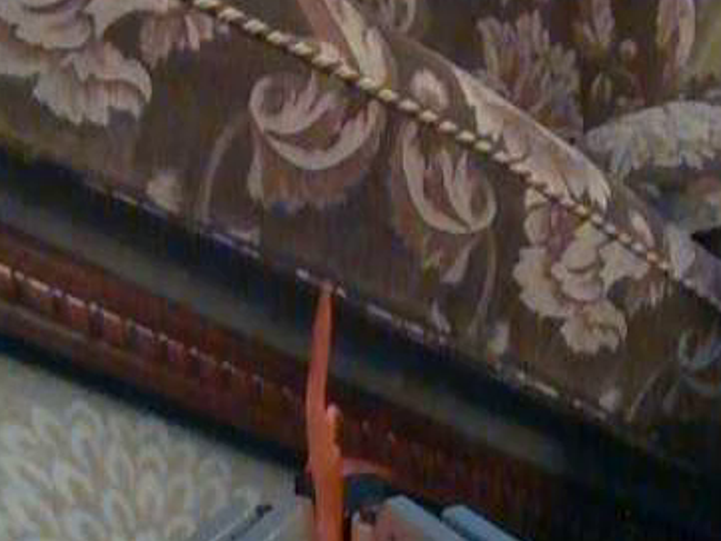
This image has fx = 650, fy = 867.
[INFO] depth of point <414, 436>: 0.892 m
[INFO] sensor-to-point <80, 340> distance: 0.706 m
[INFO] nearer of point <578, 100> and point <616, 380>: Point <616, 380>
